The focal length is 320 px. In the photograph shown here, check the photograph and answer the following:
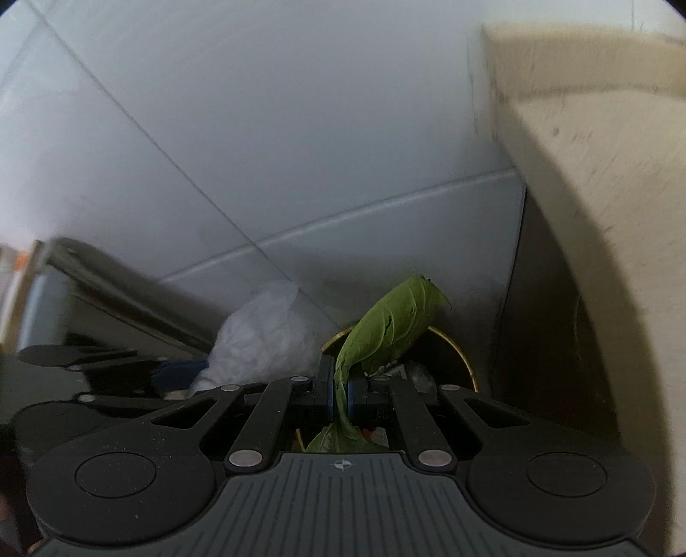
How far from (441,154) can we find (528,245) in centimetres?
11.8

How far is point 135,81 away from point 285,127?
0.099 metres

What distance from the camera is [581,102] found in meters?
0.122

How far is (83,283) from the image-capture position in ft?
0.793

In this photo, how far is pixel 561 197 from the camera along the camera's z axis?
0.110 m

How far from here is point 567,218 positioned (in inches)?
4.27

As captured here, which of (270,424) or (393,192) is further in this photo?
(393,192)

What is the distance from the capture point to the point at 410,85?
0.152 m

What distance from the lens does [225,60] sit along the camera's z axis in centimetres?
12.9

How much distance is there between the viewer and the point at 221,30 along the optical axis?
11.3cm

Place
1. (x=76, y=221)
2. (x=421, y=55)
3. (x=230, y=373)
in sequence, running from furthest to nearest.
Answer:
(x=76, y=221) → (x=230, y=373) → (x=421, y=55)

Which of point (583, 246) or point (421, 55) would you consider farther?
point (421, 55)

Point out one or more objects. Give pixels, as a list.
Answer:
- green leaf (388, 326)

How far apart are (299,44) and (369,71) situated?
0.133 ft

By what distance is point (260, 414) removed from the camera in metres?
0.075

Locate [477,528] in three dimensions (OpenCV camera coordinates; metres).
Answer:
(0.022, 0.038, 0.037)

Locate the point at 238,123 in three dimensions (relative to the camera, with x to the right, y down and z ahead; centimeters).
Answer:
(-6.2, -10.1, 16.6)

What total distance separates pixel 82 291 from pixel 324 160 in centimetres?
26.5
